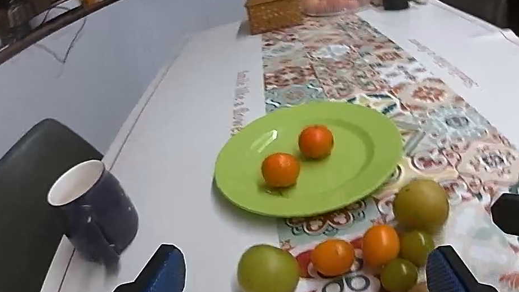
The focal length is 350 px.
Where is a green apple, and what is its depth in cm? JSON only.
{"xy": [268, 273], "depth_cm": 23.9}
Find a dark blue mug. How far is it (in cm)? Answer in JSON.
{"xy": [95, 210], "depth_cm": 29.8}
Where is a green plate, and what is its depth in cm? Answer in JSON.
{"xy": [354, 179], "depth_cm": 35.4}
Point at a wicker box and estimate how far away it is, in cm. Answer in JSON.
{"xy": [274, 11], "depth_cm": 93.6}
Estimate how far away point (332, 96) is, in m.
0.542
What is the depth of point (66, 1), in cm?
104.7
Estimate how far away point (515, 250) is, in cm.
25.1
